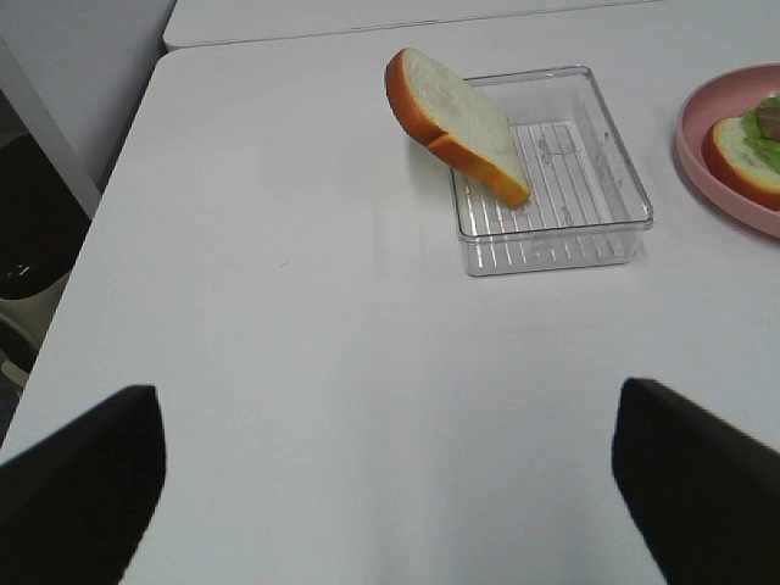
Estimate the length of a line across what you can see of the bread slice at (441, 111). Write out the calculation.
Physical size ≈ 14.0 cm
Endpoints: (385, 70), (526, 174)
Size in the image = √((526 - 385)² + (174 - 70)²) = 175 px
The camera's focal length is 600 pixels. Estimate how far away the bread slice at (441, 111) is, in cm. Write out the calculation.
Distance from the camera = focal length × physical size / size in the image = 600 × 14.0 / 175 = 48.0 cm
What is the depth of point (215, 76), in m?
0.652
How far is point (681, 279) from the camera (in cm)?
43.0
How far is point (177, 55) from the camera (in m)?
0.685
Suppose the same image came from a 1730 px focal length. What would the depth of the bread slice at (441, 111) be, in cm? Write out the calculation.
Distance from the camera = focal length × physical size / size in the image = 1730 × 14.0 / 175 = 138.4 cm
